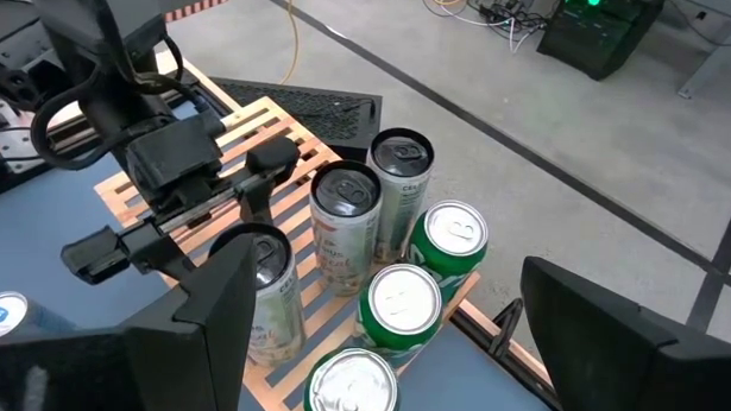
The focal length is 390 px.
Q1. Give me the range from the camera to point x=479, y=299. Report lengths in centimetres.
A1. 139.9

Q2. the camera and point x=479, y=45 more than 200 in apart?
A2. no

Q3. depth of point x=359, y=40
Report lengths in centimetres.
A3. 236.8

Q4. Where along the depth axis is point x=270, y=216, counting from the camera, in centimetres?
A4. 33.3

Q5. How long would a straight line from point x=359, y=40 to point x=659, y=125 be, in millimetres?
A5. 1764

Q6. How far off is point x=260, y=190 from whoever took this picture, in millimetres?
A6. 327

